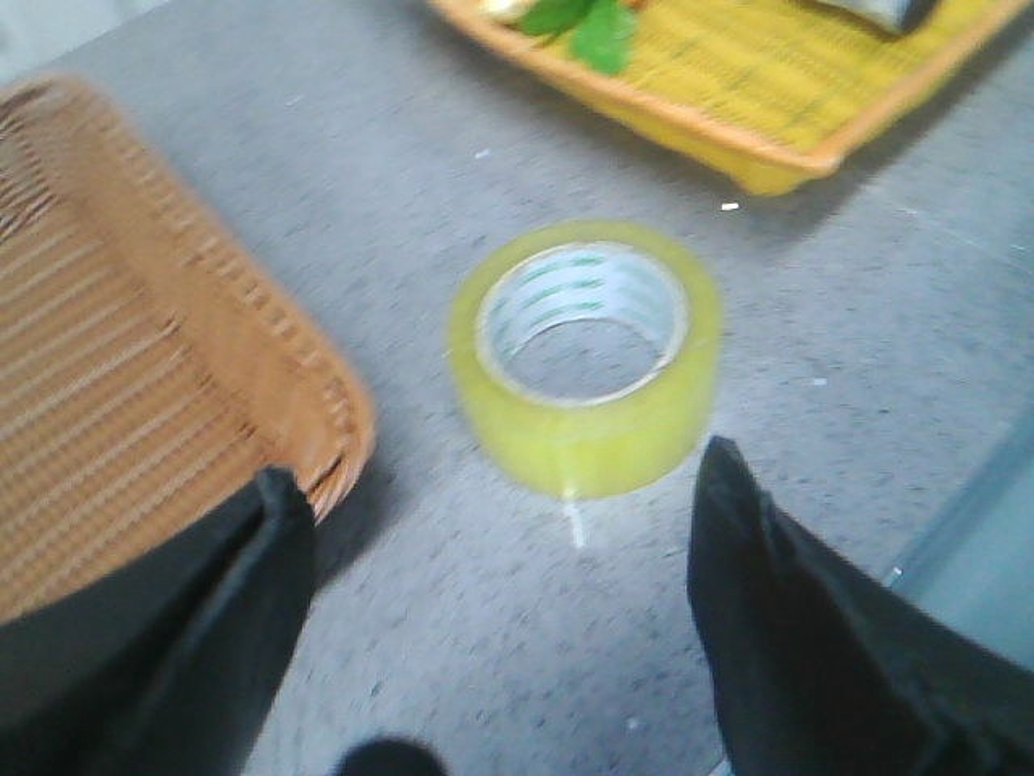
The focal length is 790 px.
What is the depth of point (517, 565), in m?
0.309
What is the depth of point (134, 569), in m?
0.080
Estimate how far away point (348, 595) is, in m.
0.311
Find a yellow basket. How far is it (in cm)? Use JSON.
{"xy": [766, 89], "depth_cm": 44.2}
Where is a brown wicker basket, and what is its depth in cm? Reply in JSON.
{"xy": [163, 372], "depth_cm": 37.6}
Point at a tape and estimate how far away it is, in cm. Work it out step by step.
Location: (579, 270)
Opposite edges: (584, 222), (584, 497)
Apparent size = 497 - 222 = 275 px
True size ≈ 11.8 cm
Distance from the camera = focal length · true size / apparent size = 790 · 11.8 / 275 = 33.9 cm
